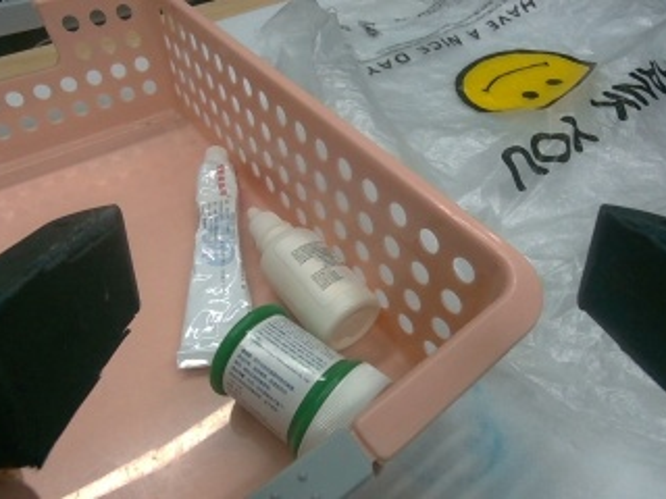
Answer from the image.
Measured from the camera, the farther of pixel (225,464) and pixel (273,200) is pixel (273,200).
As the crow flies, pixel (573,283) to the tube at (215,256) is 17.2 cm.
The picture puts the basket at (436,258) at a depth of 14.6 cm.
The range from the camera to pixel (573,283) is 21.7 cm.
